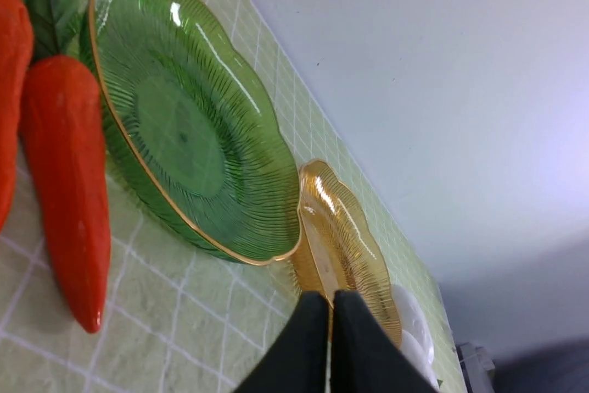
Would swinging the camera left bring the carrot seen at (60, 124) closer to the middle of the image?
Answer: yes
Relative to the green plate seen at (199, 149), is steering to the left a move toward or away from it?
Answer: toward
